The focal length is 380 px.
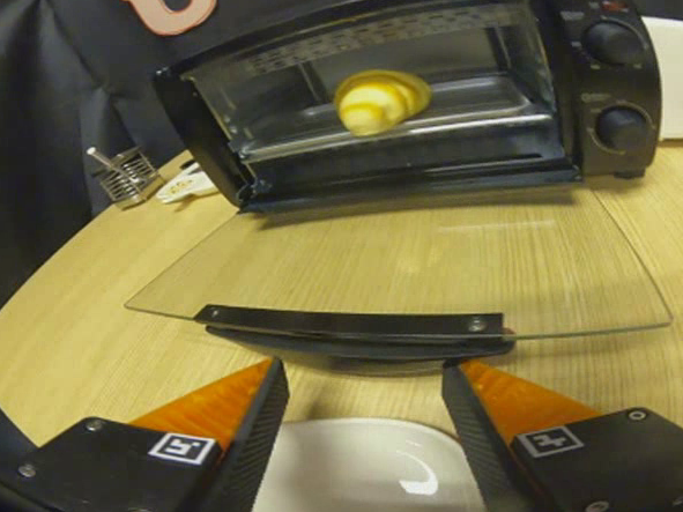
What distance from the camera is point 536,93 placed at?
223mm

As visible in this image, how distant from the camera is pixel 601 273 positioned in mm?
174

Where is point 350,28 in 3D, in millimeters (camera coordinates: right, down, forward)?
(4, -175, 211)

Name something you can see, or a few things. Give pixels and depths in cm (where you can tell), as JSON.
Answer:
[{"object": "glass door", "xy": [407, 268]}, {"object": "white plate", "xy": [362, 497], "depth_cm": 12.4}]

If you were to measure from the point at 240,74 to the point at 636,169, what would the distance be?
1.031 feet

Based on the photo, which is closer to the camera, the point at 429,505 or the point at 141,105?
the point at 429,505

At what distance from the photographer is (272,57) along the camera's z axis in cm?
24.7

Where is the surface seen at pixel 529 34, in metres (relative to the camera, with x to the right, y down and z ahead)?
(0.119, -0.162, 0.180)

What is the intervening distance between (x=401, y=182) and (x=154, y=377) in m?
0.247

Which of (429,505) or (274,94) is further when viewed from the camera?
(274,94)

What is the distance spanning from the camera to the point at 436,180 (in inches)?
10.34

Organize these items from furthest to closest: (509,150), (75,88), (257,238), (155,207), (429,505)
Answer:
(75,88)
(155,207)
(257,238)
(509,150)
(429,505)

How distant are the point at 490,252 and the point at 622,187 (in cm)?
12.5

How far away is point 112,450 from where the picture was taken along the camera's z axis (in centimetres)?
6.7

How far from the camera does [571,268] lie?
0.185m

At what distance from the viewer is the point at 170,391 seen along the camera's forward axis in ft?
0.726

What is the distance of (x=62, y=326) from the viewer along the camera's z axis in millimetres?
348

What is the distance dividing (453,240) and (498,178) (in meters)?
0.061
